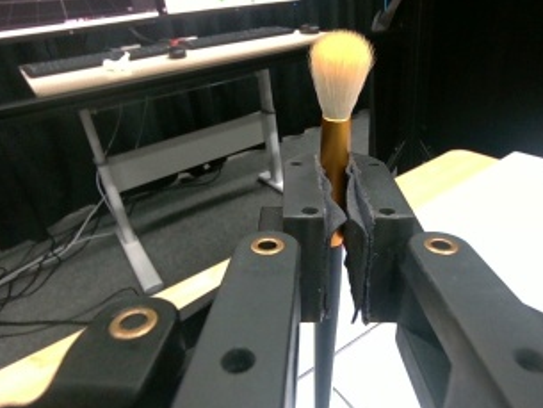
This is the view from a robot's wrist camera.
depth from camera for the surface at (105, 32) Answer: Its depth is about 1.43 m.
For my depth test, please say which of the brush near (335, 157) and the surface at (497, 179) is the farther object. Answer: The surface at (497, 179) sits farther back.
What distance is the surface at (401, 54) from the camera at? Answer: Estimated at 1.35 m.
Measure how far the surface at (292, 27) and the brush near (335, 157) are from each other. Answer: About 2.22 m, straight-line.
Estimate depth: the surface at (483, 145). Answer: Somewhere near 1.18 m.
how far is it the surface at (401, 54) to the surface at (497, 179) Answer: I'd say 1.00 m.
